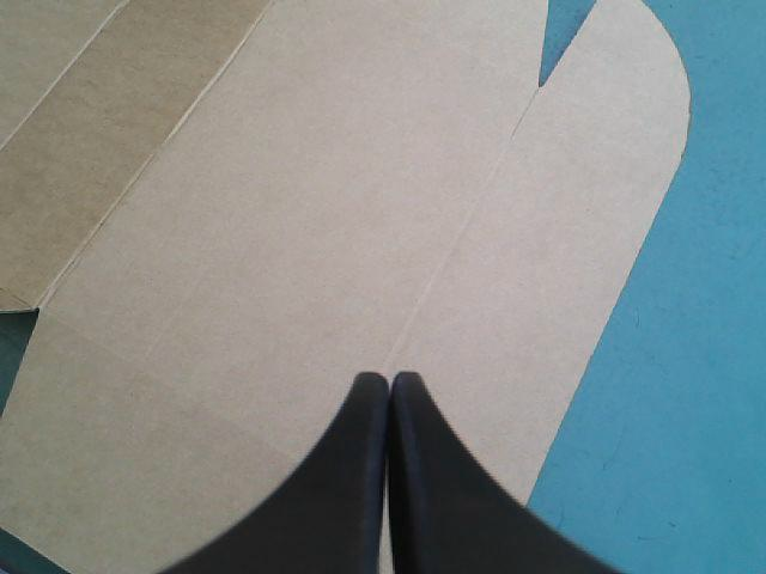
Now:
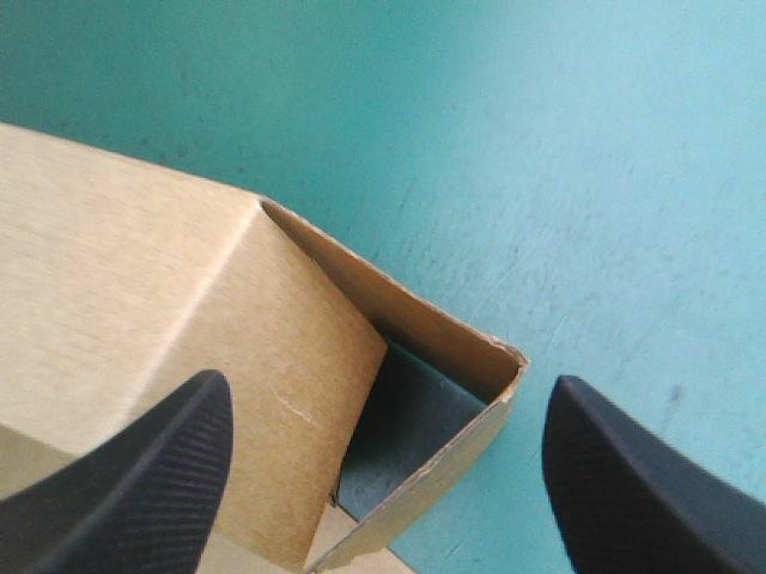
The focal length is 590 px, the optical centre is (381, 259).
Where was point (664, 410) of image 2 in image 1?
[643, 154]
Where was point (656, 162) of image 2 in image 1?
out of view
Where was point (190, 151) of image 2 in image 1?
out of view
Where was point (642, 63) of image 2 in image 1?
out of view
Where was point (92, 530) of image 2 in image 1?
on the gripper
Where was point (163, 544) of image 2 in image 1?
on the gripper
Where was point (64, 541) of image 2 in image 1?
on the gripper
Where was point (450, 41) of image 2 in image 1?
out of view
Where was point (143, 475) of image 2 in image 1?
on the gripper
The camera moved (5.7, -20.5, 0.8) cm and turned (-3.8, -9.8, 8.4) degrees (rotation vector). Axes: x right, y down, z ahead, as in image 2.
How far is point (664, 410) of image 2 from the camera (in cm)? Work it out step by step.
Match in image 1: (643, 154)
Lens distortion: small
With the camera's turn undone = (643, 154) rotated by (3.8, 9.8, -8.4) degrees = (757, 51)
Parallax in y = 51 - 410 = -359 px
Pixels from centre = 51 - 259 = -208 px
Depth = (focal length × move down - pixels from centre × move ahead) / parallax = (590 × (-20.5) - (-208) × 0.8) / (-359) = (-12095 - (-166.4)) / (-359) = -11928.6 / (-359) = 33.2 cm
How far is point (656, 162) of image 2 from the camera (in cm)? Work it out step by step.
Match in image 1: out of view, so can't triangulate
Estimated depth ≈ 36.2 cm
